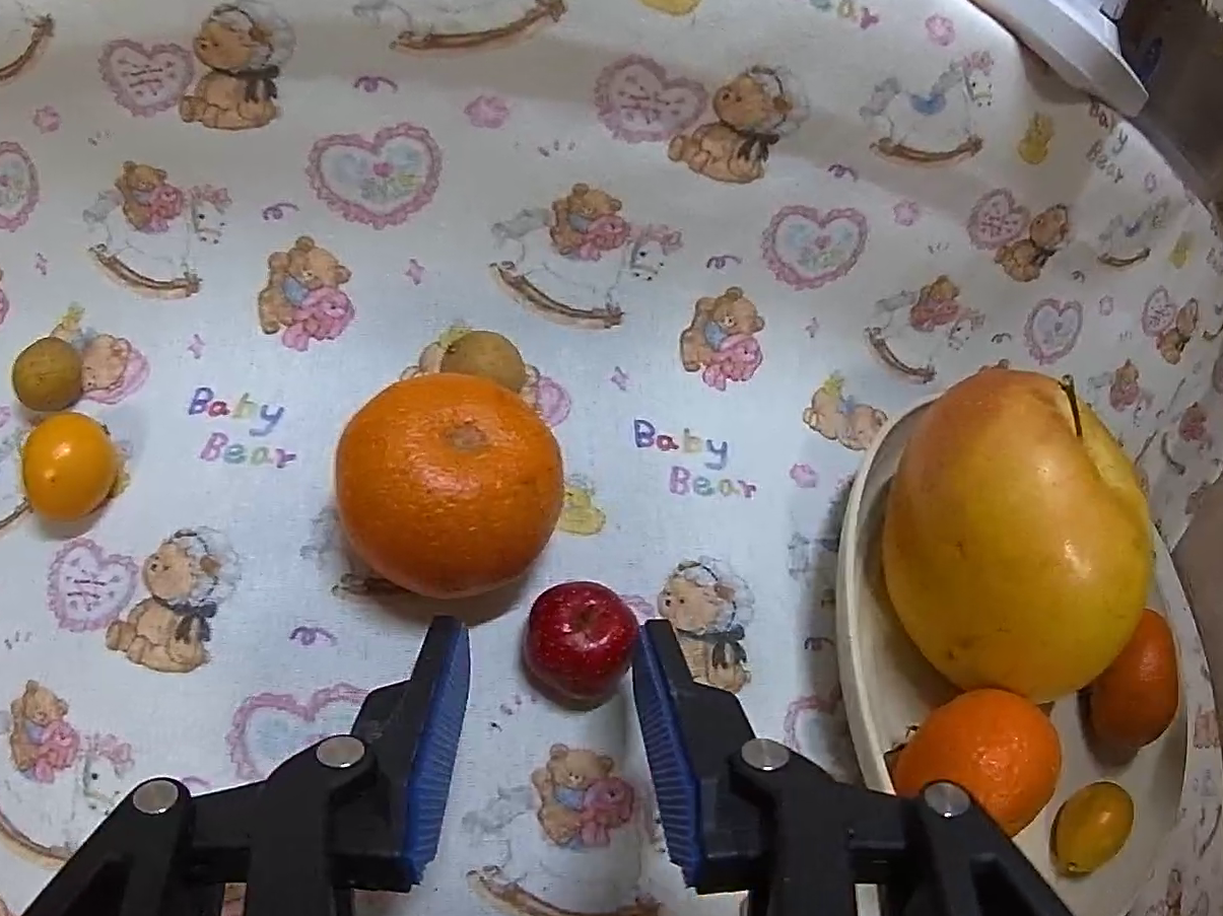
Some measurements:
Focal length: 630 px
Q1. In which direction, left or right, would the small yellow-orange fruit at (67, 464) need to slide to be horizontally centred in this wrist-camera image?
a. right b. left
A1. a.

Q2. So if the small yellow-orange fruit at (67, 464) were to go to where the big orange at (446, 481) is, what's that move in the camera's left/right, up/down and forward/back?
a. 10 cm left, 0 cm down, 0 cm back b. 10 cm right, 0 cm down, 0 cm back
A2. b.

Q3. Pretend the robot grabs the small red apple and brings it to the small yellow-orange fruit at (67, 464). Does the gripper carry it left or right in the frame?
a. right b. left
A3. b.

Q4. Does the big orange at (446, 481) stay within the width that fits between gripper fingers opened to 10 cm?
a. No b. Yes
A4. b.

